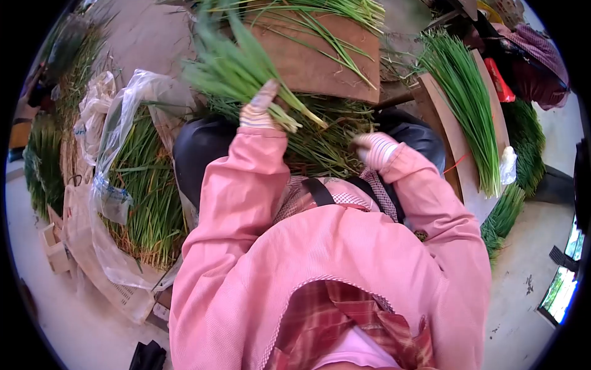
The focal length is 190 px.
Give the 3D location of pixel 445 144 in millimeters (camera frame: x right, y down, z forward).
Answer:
(410, -113, 392)

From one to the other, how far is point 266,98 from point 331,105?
1.144 feet

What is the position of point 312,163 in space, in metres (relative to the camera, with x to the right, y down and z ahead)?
(0.047, -0.062, 0.533)

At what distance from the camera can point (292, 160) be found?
56.9 cm

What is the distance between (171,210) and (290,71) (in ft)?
1.589

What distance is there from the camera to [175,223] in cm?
48.8

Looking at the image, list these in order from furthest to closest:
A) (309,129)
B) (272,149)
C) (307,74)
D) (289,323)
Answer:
(309,129) → (307,74) → (272,149) → (289,323)

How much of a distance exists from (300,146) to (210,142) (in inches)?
10.49

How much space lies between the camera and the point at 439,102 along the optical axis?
35.0 cm

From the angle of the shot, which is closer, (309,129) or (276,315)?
(276,315)

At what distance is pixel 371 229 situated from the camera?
23.7 centimetres

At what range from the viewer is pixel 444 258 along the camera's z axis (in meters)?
0.187

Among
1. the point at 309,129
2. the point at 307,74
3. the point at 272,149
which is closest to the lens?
the point at 272,149

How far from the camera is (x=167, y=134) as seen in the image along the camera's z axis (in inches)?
16.43

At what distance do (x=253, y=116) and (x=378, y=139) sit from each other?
0.234 meters

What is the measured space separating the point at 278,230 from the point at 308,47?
0.389 m

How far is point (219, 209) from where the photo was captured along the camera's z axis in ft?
0.885

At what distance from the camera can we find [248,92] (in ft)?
0.887

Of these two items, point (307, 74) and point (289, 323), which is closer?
point (289, 323)

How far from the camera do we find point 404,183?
0.300 metres

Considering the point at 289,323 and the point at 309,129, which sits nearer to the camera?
the point at 289,323

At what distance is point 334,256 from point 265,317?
92mm

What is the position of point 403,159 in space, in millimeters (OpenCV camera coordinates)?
(187, -45, 290)
